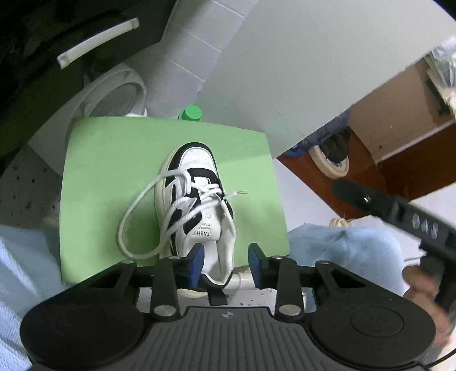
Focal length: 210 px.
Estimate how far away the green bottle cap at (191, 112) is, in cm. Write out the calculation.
True size ≈ 5.3 cm
Opposite edges: (181, 111), (202, 114)
Size in the image = √((202 − 181)² + (114 − 111)²) = 21 px
Depth = focal length × true size / size in the image = 210 × 5.3 / 21 = 53.0 cm
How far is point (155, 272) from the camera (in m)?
0.08
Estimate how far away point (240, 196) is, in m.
0.44
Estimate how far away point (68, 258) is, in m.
0.26
